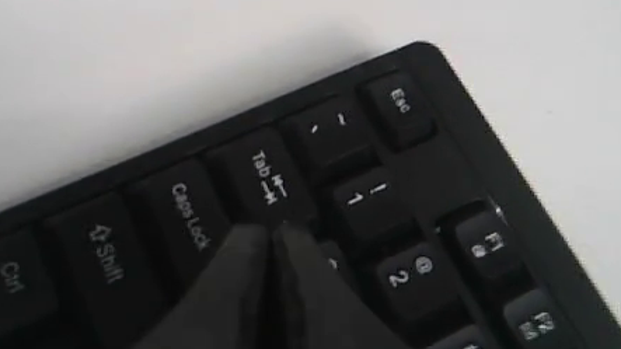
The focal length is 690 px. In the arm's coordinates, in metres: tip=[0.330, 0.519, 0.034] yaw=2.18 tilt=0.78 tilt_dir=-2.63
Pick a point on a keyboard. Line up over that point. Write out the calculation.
Keyboard: at (380, 157)
Spot straight below the gripper: (243, 339)
Offset right in the picture ≈ 0.029 m
Offset up in the picture ≈ 0.040 m
Picture right, in the arm's axes = (cos(yaw), sin(yaw)) = (cos(2.18), sin(2.18)) = (-0.572, 0.820)
Picture up, in the arm's axes = (-sin(yaw), cos(yaw)) = (-0.820, -0.572)
Move = offset right · picture right + offset up · picture up = 0.029 · (-0.572, 0.820) + 0.040 · (-0.820, -0.572) = (-0.049, 0.001) m
New position = tip + move = (0.330, 0.519) + (-0.049, 0.001) = (0.281, 0.520) m
Length of the move = √((-0.049)² + 0.001²) = 0.049 m
Lined up before the move (within 0.02 m)? 0.049 ≥ 0.02, so no
